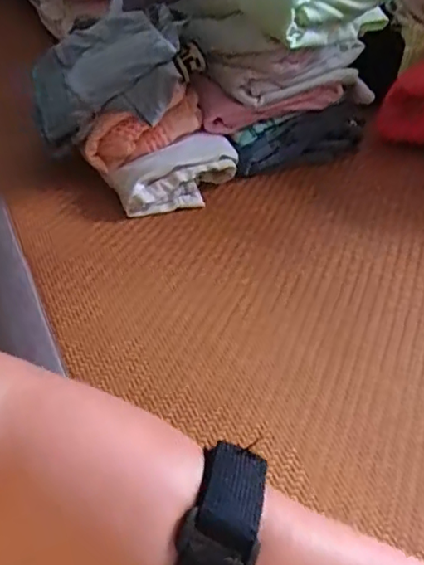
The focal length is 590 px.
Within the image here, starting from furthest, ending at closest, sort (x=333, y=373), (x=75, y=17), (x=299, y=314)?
1. (x=75, y=17)
2. (x=299, y=314)
3. (x=333, y=373)

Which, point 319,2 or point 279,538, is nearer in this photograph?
point 279,538

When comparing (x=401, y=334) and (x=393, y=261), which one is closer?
(x=401, y=334)

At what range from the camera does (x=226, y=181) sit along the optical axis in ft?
1.918

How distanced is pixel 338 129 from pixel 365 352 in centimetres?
29.0

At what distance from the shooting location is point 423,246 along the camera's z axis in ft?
1.745

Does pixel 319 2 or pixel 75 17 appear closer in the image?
pixel 319 2

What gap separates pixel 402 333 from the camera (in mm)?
452

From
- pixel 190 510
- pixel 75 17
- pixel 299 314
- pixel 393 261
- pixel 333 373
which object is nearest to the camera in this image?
pixel 190 510

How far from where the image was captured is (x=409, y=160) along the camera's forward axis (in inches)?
24.88

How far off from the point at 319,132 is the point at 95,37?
25.5 cm

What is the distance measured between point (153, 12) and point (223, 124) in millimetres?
139

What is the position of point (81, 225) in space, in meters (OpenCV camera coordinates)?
(-0.121, -0.053, 0.538)

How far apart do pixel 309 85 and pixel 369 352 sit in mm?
308

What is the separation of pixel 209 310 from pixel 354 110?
12.40 inches

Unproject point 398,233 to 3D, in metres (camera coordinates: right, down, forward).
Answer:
(0.170, -0.045, 0.543)

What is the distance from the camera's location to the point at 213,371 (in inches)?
16.33

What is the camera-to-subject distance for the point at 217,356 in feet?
1.392

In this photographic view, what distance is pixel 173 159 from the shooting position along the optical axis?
55.4 centimetres

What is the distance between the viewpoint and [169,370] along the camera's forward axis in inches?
16.19

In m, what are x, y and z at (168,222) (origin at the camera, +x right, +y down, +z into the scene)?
(-0.040, -0.056, 0.540)

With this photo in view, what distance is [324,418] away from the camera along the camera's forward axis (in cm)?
39.4

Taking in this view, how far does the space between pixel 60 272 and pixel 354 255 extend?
0.253m
